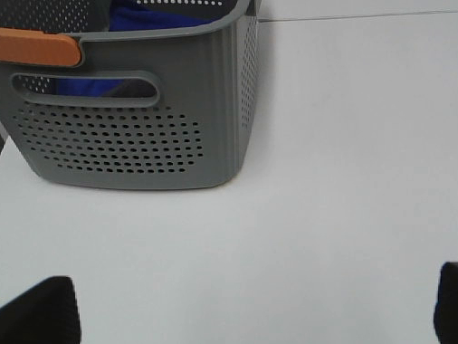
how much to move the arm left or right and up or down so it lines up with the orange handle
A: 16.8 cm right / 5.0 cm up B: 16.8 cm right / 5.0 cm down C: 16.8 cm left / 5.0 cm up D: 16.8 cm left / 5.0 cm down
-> C
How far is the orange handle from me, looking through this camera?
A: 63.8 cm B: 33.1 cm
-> B
